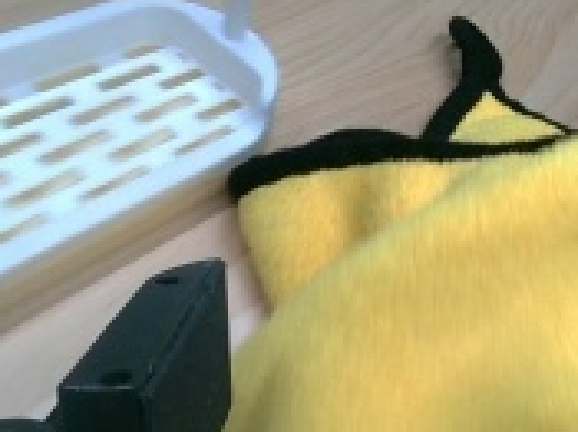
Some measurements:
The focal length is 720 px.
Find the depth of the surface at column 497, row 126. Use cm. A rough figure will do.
25 cm

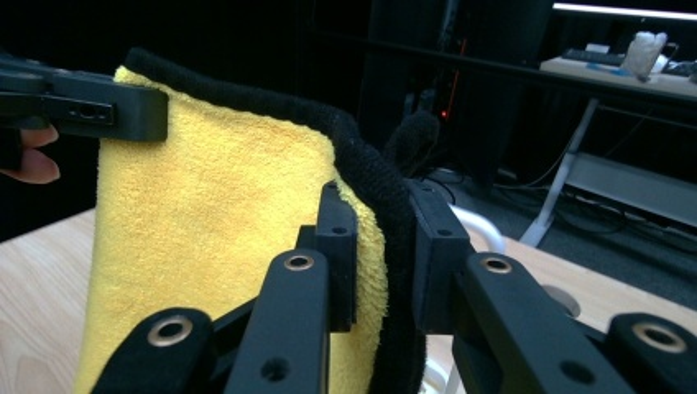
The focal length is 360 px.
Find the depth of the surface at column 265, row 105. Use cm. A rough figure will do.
14 cm

